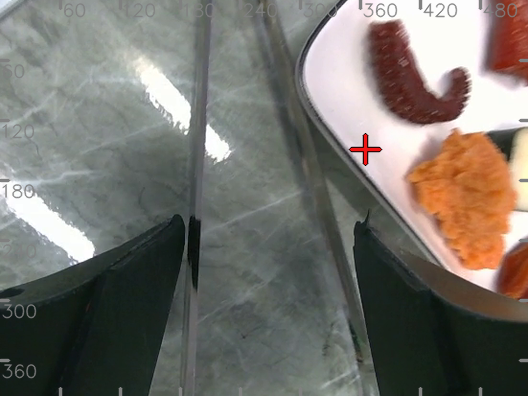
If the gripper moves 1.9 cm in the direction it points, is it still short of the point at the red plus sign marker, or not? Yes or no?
yes

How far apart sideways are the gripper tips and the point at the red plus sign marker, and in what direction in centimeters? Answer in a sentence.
I'd say 4.1 cm right.

